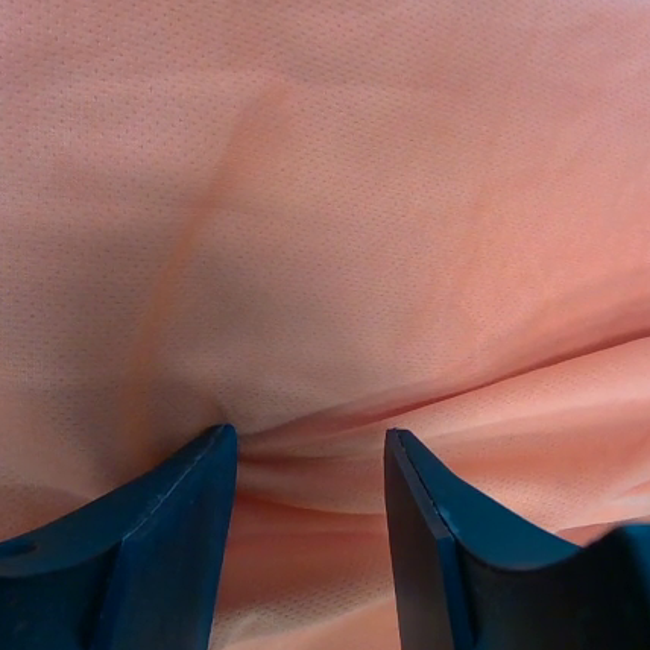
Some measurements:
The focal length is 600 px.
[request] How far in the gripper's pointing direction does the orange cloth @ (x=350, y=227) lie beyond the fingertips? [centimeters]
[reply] The orange cloth @ (x=350, y=227) is 3.1 cm ahead.
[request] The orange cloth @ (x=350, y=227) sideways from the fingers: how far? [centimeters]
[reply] 1.0 cm right.
